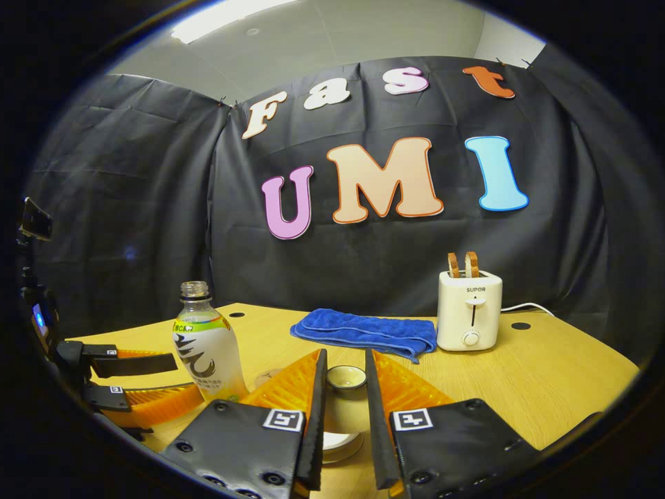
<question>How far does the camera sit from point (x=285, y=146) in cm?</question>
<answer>Roughly 94.2 cm.</answer>
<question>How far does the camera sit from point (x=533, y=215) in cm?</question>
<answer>Roughly 45.4 cm.</answer>
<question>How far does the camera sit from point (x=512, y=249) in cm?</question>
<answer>Roughly 49.3 cm.</answer>
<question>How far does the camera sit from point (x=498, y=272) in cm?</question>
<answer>Roughly 51.7 cm.</answer>
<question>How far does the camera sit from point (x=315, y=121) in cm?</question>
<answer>Roughly 89.3 cm.</answer>
